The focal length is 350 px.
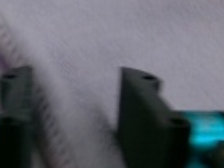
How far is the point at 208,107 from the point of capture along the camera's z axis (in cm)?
12.8

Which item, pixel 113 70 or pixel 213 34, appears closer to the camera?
pixel 113 70

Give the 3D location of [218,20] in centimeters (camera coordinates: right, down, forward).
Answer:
(4.6, -2.8, 16.6)

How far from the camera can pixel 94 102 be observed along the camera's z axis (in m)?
0.10

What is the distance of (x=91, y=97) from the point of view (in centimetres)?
10.6

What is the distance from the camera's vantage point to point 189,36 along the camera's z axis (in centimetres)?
14.9

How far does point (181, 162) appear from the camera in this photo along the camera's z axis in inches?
3.00

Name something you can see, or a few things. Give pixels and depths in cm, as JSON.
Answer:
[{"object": "towel", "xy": [199, 9], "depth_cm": 16.4}]

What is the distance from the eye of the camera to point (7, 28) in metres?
0.10

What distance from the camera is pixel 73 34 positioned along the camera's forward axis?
118 mm

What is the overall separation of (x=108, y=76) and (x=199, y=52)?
0.155 feet

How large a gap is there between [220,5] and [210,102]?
6.3 centimetres

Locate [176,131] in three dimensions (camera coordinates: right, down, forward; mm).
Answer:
(12, 10, 75)

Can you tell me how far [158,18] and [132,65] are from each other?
32mm

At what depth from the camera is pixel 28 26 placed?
0.11 metres
